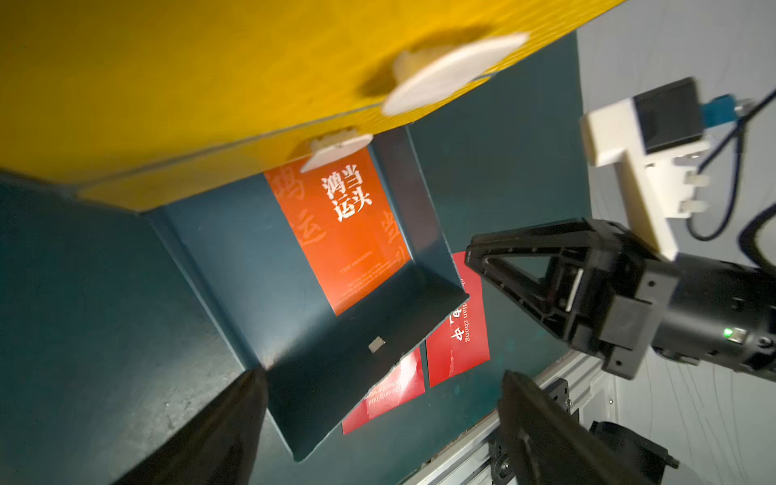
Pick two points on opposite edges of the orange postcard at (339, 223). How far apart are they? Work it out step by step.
True size: about 9.8 cm
Opposite edges: (300, 244), (387, 200)
Size in pixels = sqrt((387 - 300)^2 + (244 - 200)^2) = 97 px
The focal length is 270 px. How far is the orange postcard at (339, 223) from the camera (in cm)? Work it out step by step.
Depth = focal length * true size / size in pixels = 270 * 9.8 / 97 = 27.3 cm
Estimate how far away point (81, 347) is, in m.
0.17
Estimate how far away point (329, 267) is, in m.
0.25
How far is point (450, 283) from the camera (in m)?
0.27
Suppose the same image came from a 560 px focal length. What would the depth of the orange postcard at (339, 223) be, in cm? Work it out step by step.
Depth = focal length * true size / size in pixels = 560 * 9.8 / 97 = 56.6 cm
